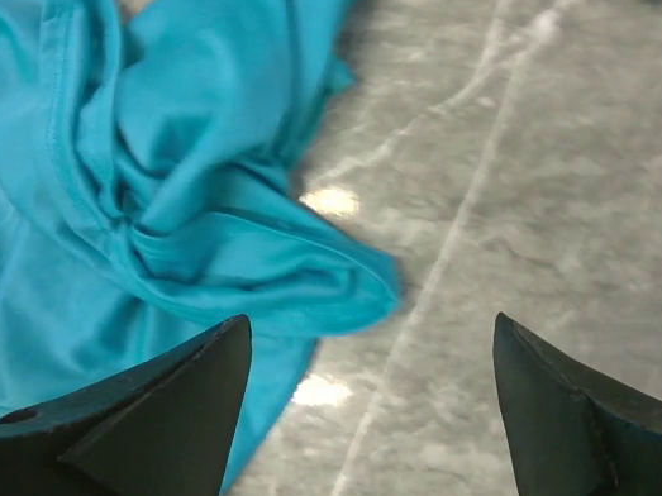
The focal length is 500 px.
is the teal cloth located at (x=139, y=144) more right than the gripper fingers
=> no
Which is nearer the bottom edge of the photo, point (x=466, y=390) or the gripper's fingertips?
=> Point (x=466, y=390).
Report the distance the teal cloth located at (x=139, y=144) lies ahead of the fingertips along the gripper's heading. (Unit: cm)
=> Approx. 12.9 centimeters.
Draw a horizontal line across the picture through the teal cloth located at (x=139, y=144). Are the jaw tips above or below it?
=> Below.
